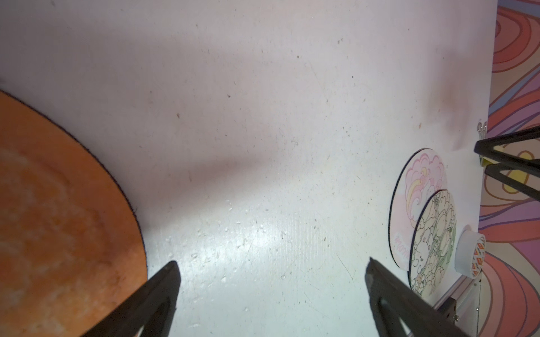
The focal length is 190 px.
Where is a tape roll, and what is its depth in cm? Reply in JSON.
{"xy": [470, 254], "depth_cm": 37.8}
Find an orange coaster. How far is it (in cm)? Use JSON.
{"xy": [58, 218], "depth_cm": 9.1}
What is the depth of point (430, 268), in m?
0.328
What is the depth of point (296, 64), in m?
0.156
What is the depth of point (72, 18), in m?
0.091
